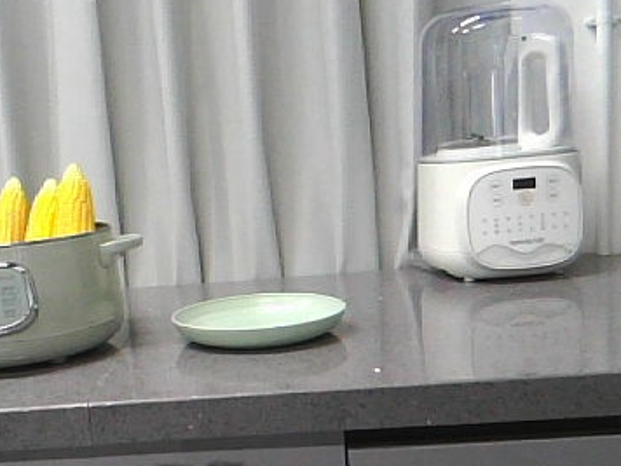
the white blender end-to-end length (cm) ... 36.2
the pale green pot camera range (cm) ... 86.6
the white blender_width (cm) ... 22.5
